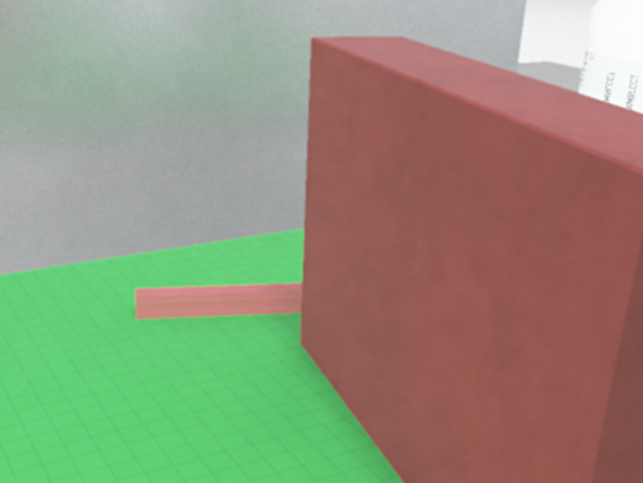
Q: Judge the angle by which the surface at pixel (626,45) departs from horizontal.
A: 90 deg.
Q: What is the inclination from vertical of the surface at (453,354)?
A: 0 deg.
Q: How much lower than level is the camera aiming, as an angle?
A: 20 deg.
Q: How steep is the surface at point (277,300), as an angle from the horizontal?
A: 90 deg.
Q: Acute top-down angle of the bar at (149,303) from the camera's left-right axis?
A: 11 deg.
